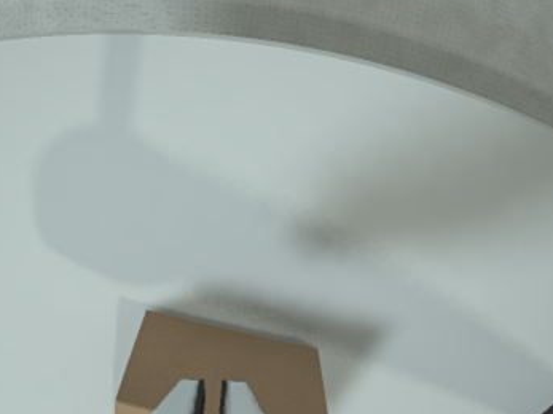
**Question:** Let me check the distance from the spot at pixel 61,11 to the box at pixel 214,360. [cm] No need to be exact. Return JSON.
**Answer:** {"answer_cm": 83}

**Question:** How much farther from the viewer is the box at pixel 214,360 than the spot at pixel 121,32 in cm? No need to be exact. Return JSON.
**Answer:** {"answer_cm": 3}

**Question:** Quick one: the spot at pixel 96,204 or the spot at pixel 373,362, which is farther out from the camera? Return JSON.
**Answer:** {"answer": "spot at pixel 373,362"}

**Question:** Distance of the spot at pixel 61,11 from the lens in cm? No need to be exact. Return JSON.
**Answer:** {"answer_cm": 66}

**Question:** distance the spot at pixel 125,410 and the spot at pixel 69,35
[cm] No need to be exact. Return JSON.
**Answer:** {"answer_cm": 15}

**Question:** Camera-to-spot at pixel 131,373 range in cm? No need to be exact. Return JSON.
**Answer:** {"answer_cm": 14}

